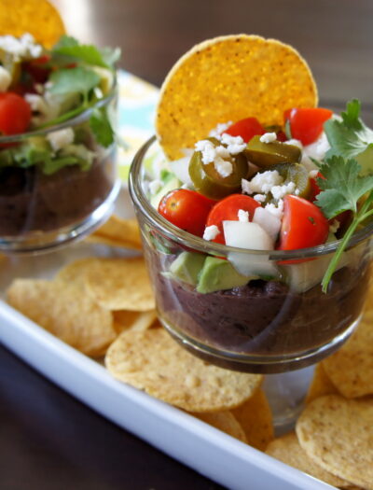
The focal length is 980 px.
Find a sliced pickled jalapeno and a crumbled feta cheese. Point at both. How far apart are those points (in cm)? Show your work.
Sliced pickled jalapeno: pixel (214, 177), depth: about 33.0 cm
Crumbled feta cheese: pixel (262, 182), depth: about 33.0 cm
Gap across the image: about 1.6 cm
Depth gap = 33.0 - 33.0 = 0.0 cm
Total distance = sqrt(gap across the image^2 + depth gap^2) = sqrt(1.6^2 + 0.0^2) = 1.6 cm
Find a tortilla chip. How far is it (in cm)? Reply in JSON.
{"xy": [230, 89], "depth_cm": 37.2}
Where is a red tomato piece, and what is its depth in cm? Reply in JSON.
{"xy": [186, 210], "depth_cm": 33.1}
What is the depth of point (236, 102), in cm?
37.5
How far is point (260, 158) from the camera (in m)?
0.337
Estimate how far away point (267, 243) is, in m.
0.320
